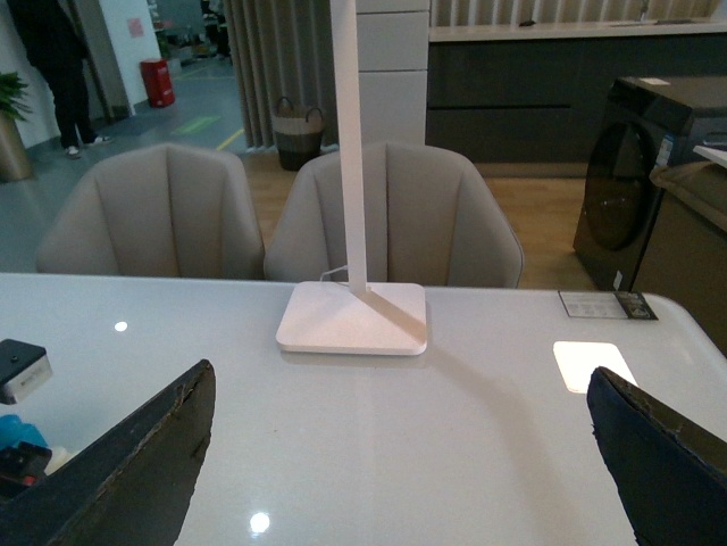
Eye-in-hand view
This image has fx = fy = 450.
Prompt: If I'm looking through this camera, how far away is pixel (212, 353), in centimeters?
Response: About 66.9 cm.

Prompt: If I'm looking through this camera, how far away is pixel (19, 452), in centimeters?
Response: About 37.9 cm.

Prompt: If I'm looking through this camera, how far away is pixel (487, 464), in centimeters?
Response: About 50.1 cm.

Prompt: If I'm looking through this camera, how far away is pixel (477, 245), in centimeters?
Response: About 88.6 cm.

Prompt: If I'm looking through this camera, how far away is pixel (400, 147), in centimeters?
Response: About 92.7 cm.

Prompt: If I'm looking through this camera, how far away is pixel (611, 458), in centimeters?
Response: About 9.0 cm.

